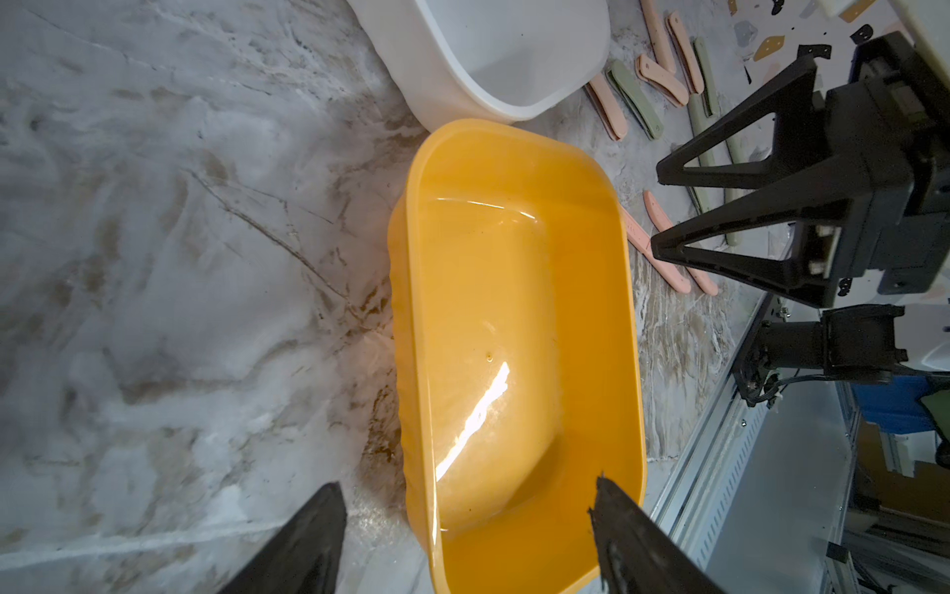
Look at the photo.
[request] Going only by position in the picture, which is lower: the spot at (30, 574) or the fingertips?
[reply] The spot at (30, 574).
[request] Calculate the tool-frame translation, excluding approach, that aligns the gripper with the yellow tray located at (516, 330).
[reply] Right 1.4 inches; down 1.5 inches.
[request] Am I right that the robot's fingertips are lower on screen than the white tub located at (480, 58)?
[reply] Yes.
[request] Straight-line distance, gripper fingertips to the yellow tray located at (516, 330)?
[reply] Approximately 6.3 inches.
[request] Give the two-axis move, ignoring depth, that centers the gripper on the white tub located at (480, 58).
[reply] Right 0.3 inches; up 5.2 inches.
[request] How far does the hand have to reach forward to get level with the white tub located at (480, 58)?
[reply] Approximately 9.5 inches.
